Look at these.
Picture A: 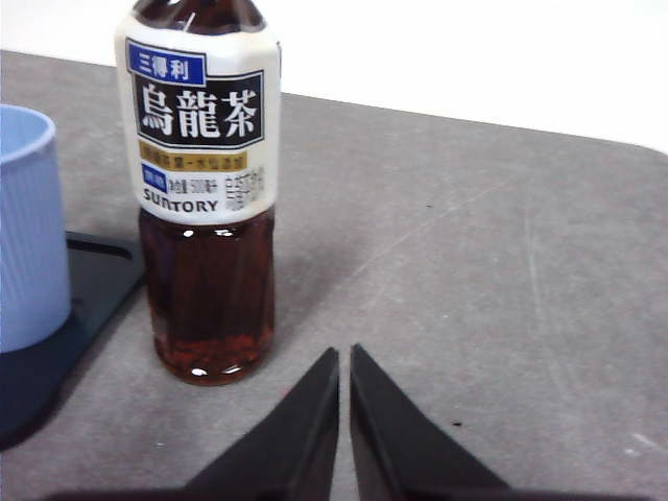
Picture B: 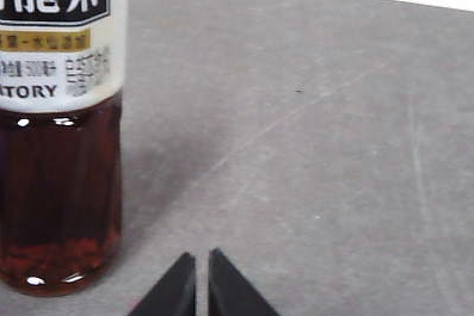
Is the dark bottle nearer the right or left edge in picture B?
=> left
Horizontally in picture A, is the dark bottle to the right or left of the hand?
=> left
